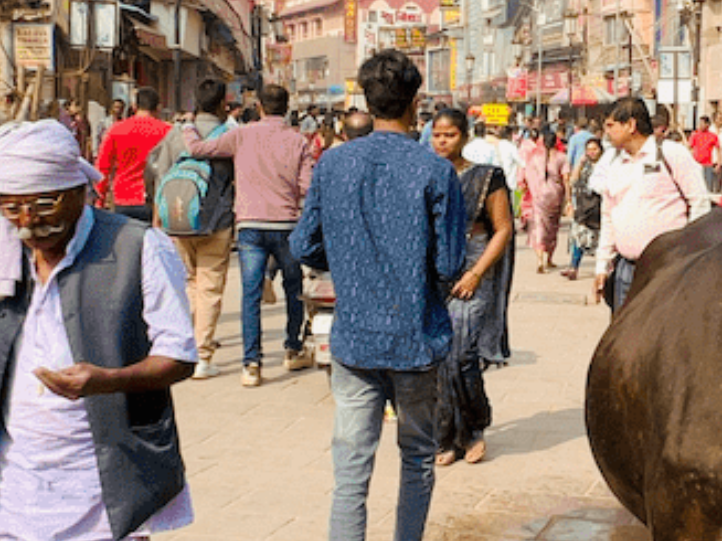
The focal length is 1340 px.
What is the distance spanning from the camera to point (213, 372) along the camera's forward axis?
9.78 meters

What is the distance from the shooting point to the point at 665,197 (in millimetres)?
6631

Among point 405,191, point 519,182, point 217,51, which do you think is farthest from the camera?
point 217,51

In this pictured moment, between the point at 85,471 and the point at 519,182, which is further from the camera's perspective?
the point at 519,182

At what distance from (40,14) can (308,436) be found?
13.3 meters

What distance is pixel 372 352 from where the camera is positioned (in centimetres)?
463

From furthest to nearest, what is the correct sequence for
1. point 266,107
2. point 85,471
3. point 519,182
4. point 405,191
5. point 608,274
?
1. point 519,182
2. point 266,107
3. point 608,274
4. point 405,191
5. point 85,471

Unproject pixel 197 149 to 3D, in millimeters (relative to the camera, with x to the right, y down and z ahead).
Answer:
(-1135, -865, 9792)

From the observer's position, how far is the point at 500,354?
8.10 m

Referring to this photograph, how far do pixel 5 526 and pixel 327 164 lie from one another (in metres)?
1.89

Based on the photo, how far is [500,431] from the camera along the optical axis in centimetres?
785

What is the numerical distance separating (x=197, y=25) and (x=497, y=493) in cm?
2367

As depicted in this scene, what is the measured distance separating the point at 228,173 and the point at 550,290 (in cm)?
511

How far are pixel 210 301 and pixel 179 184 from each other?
2.76 feet

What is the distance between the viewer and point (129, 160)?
10.3 metres

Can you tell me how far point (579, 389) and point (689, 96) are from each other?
23.9 meters

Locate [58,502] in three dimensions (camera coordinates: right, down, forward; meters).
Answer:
(-0.71, 0.55, 3.34)

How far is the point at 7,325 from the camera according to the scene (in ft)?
11.3

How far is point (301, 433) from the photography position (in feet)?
25.4

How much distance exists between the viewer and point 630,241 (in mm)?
6652

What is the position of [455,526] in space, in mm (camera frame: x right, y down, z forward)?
(432, 1146, 6014)

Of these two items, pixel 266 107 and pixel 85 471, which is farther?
pixel 266 107

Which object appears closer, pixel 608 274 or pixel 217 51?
pixel 608 274
